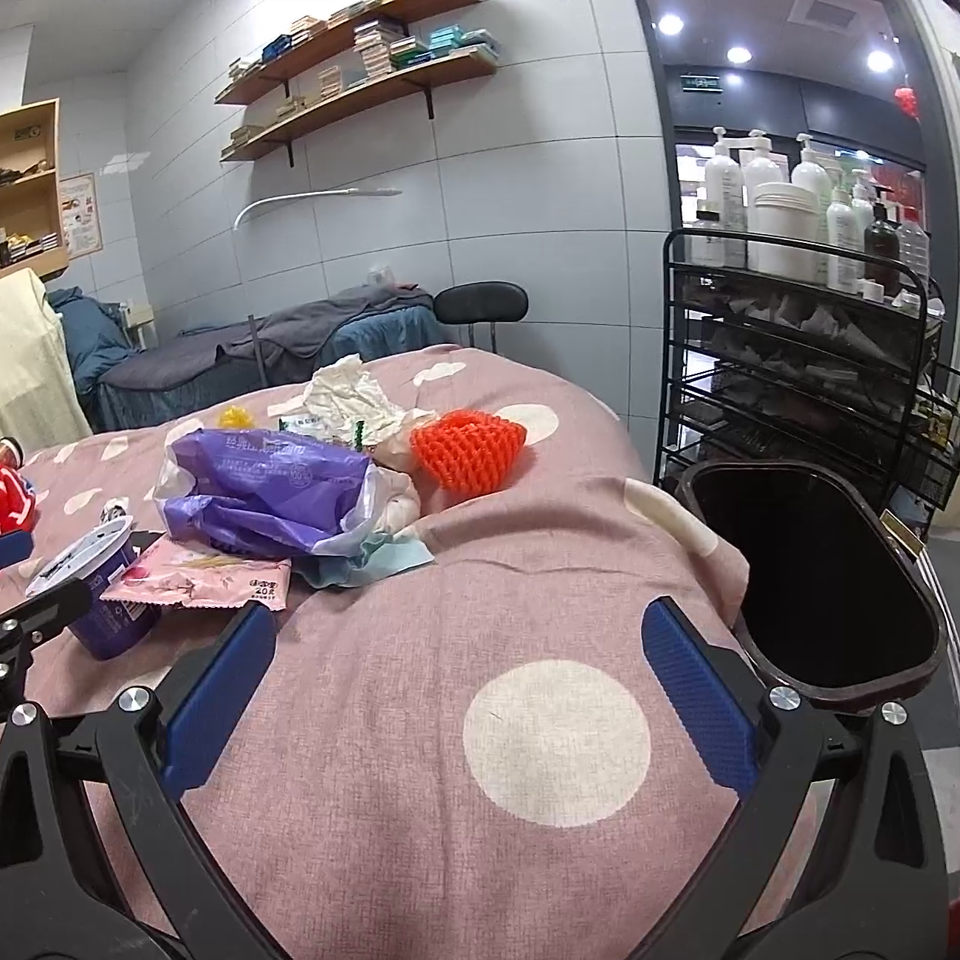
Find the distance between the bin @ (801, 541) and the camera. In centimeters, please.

40.4 centimeters

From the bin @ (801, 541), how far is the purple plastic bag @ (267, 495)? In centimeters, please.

52.8 centimeters

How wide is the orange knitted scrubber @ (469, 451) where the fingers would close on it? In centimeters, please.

7.5 centimeters

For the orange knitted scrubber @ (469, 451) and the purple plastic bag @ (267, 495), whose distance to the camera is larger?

the orange knitted scrubber

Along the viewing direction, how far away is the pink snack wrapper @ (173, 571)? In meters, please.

0.207 meters

